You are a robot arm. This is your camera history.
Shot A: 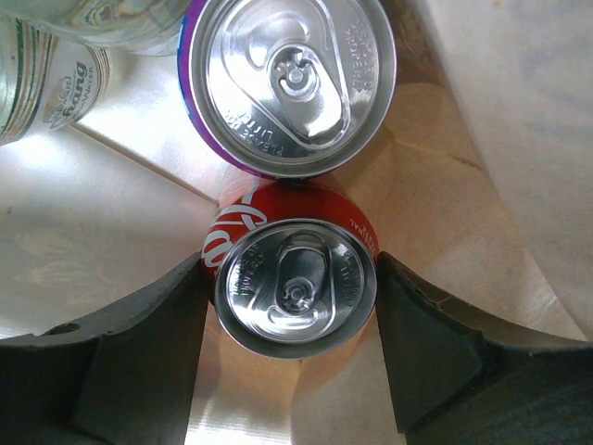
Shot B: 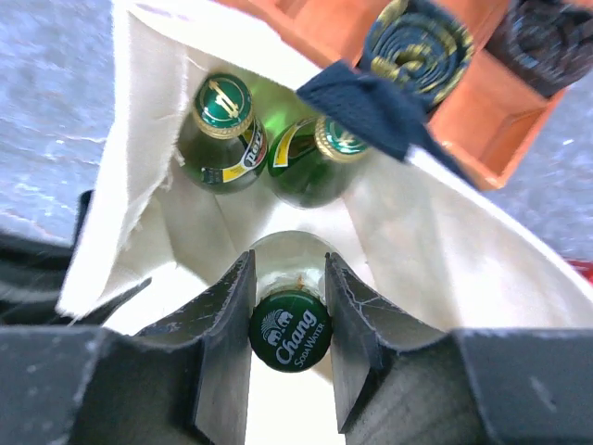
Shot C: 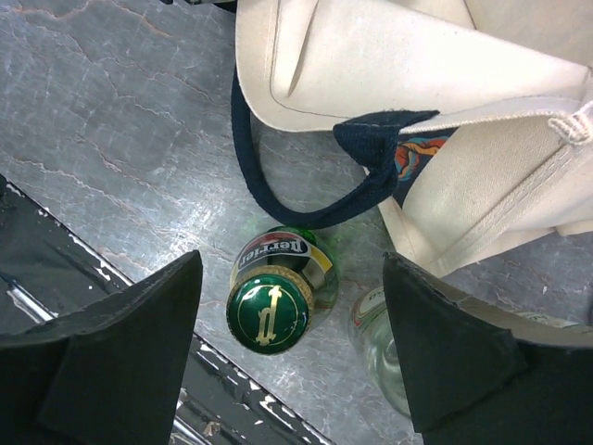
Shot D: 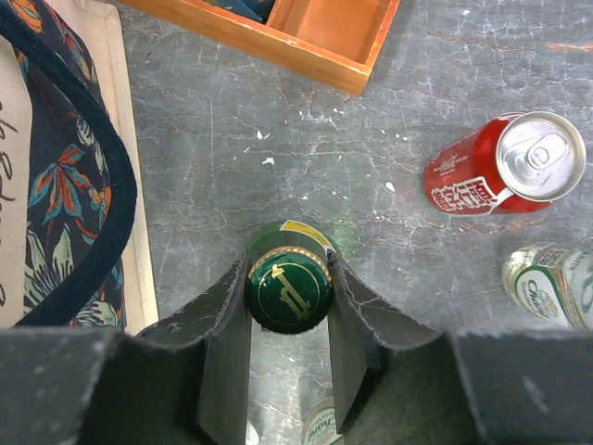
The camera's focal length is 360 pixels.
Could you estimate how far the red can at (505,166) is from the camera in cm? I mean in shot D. Roughly 21.3 centimeters.
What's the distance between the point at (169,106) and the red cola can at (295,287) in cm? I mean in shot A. Estimated: 13.7 centimeters.
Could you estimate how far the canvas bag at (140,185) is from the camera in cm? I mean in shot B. Approximately 14.2 centimeters.
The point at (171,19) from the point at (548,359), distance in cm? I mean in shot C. Around 35.6 centimeters.
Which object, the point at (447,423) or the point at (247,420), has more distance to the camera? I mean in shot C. The point at (247,420) sits farther back.
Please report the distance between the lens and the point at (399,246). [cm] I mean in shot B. Close to 30.6 centimeters.
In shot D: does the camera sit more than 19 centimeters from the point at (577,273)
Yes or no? Yes.
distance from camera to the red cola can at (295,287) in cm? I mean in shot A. Estimated at 11.7 centimeters.
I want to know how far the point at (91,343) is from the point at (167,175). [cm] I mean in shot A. About 16.7 centimeters, straight-line.
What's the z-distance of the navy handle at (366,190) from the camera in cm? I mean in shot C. Roughly 15.8 centimeters from the viewpoint.
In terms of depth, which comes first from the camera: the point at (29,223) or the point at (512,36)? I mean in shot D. The closer one is the point at (29,223).
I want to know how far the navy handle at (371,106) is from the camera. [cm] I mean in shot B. About 10.1 centimeters.
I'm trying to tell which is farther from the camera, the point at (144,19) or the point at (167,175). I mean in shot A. The point at (167,175), by depth.
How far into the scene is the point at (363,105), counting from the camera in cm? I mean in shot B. It's 10.1 centimeters away.
